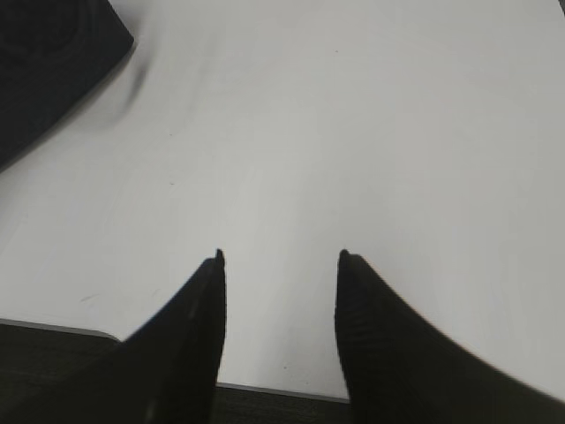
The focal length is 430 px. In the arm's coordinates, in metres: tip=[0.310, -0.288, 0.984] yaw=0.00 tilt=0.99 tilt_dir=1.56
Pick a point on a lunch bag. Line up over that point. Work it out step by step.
Lunch bag: pixel (52, 62)
Where the gripper would land: (273, 400)
Gap right in the picture ≈ -0.200 m
Gap up in the picture ≈ 0.276 m
Picture right, in the arm's axes = (cos(yaw), sin(yaw)) = (cos(0.00), sin(0.00)) = (1.000, 0.000)
Picture up, in the arm's axes = (-sin(yaw), cos(yaw)) = (0.000, 1.000)
Move = gap right * picture right + gap up * picture up = -0.200 * (1.000, 0.000) + 0.276 * (0.000, 1.000) = (-0.200, 0.276) m
Target = tip + move = (0.310, -0.288) + (-0.200, 0.276) = (0.110, -0.012) m
Length of the move = sqrt((-0.200)^2 + 0.276^2) = 0.341 m
Lined up to begin with (within 0.02 m)? 0.341 >= 0.02, so no
